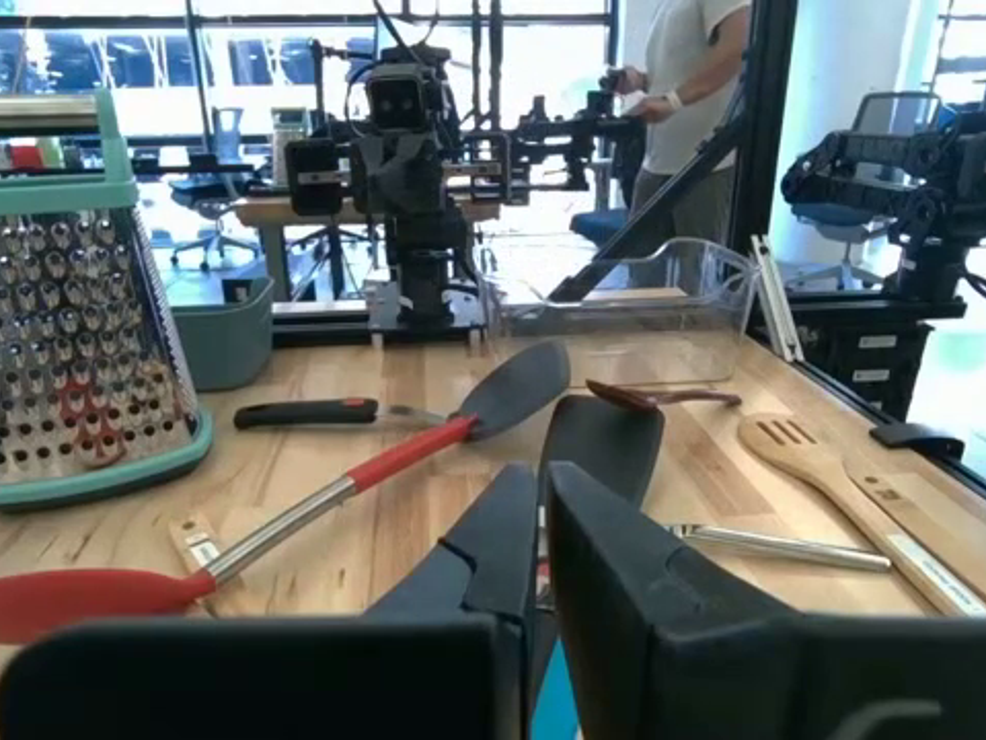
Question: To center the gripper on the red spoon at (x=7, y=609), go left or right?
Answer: left

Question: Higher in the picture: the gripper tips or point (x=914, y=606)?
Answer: the gripper tips

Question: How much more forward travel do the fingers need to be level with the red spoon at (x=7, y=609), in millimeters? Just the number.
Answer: 138

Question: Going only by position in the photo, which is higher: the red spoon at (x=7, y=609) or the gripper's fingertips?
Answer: the gripper's fingertips

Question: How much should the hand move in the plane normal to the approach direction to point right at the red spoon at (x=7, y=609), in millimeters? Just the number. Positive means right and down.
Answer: [-219, 138]

